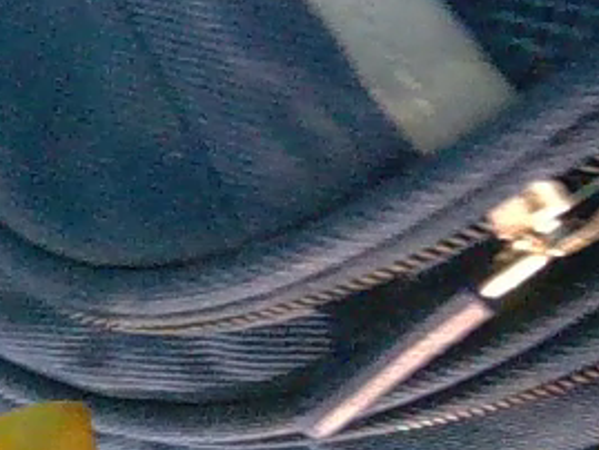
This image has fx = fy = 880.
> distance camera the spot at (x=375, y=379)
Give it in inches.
3.9
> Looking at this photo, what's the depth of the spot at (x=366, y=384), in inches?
4.0
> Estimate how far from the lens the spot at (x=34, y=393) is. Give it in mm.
129
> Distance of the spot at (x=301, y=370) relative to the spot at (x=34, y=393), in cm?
4.5
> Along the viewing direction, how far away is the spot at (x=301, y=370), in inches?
4.1
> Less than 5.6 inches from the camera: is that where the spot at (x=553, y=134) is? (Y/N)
Y
